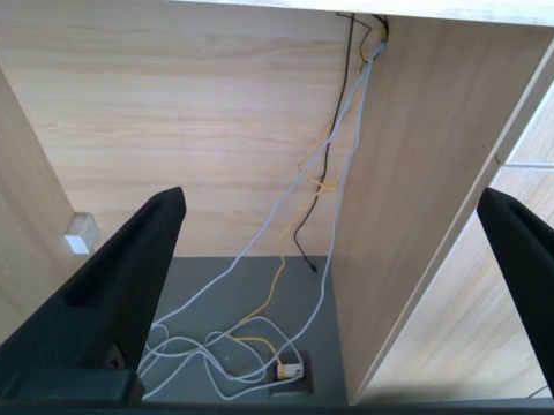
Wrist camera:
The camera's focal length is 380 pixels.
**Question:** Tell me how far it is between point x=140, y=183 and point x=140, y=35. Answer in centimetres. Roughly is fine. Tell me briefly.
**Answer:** distance from point x=140, y=183 to point x=140, y=35 is roughly 40 centimetres

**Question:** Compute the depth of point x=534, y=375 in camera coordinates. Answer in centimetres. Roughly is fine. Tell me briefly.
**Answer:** The depth of point x=534, y=375 is 77 centimetres.

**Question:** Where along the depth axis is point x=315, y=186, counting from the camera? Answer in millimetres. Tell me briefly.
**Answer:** In camera coordinates, point x=315, y=186 has a depth of 1050 millimetres.

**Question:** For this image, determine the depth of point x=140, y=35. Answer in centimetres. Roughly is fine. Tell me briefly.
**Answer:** Looking through the camera, point x=140, y=35 is about 79 centimetres away.

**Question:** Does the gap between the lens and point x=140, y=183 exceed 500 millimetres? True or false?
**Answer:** True.

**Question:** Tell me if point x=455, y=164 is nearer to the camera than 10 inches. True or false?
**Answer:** False.

